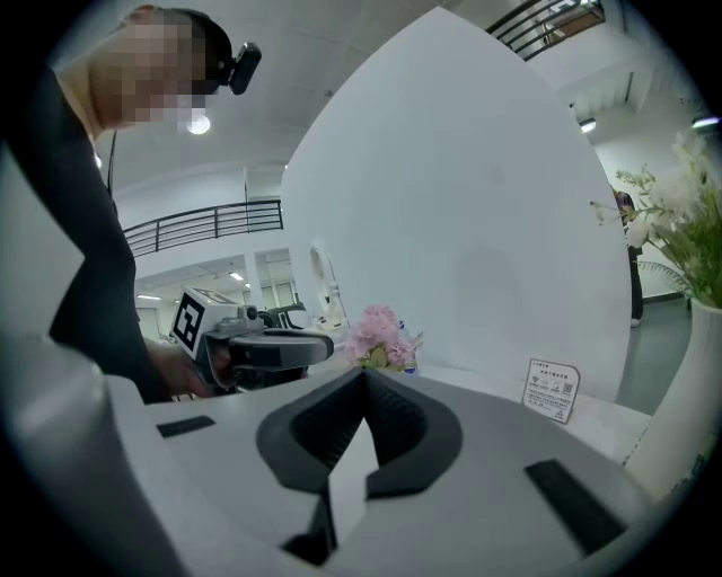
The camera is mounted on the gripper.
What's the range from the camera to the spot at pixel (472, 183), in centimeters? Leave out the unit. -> 37.8
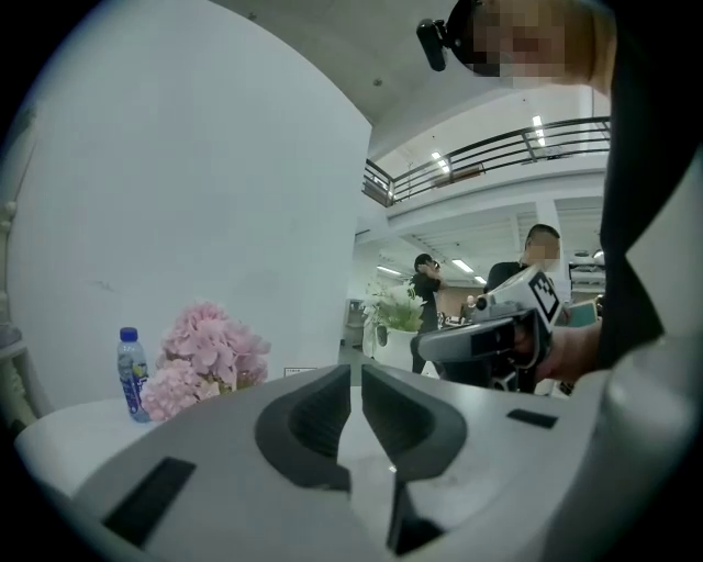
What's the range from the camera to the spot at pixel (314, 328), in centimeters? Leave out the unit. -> 56.8
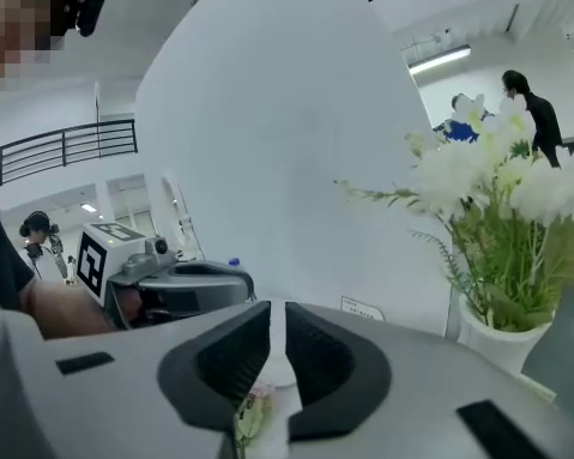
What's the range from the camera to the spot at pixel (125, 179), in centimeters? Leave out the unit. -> 274.1
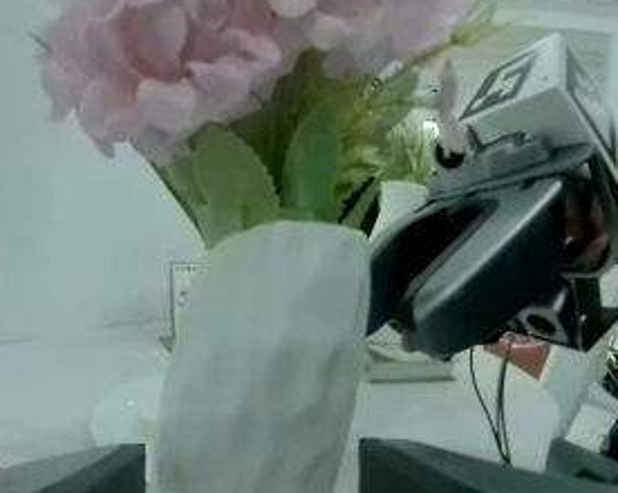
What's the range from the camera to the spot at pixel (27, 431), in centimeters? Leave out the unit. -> 19.4
